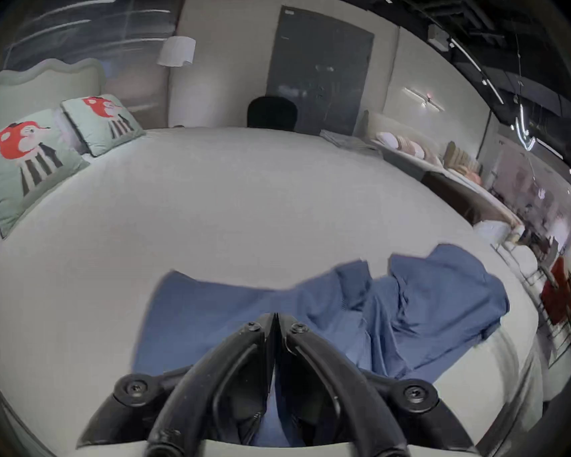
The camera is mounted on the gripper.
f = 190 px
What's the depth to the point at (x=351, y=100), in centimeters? roughly 236.7 cm
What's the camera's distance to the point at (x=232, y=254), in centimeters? roughly 21.1 cm
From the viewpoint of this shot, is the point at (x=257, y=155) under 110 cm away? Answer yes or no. yes
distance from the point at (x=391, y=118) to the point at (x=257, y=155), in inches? roughly 118.8 in
